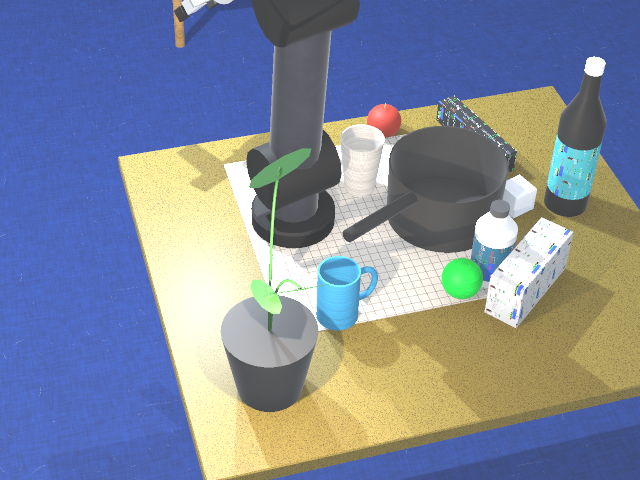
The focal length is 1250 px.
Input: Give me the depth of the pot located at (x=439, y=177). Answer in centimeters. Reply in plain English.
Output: From where the picture was taken, the pot located at (x=439, y=177) is about 223 cm away.
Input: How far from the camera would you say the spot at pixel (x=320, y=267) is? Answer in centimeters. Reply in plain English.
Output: The spot at pixel (x=320, y=267) sits 193 cm from the camera.
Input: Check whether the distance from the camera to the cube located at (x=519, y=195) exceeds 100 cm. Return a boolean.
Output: True
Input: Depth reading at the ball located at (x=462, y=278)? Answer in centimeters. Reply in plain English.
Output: The camera is separated from the ball located at (x=462, y=278) by 197 cm.
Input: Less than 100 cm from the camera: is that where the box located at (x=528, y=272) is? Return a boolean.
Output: False
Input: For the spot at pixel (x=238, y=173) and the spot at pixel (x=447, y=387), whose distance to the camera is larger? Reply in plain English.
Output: In this photo, of the spot at pixel (x=238, y=173) and the spot at pixel (x=447, y=387), the more distant one is the spot at pixel (x=238, y=173).
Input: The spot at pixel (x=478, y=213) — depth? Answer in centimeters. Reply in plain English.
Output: The spot at pixel (x=478, y=213) is at a depth of 205 cm.
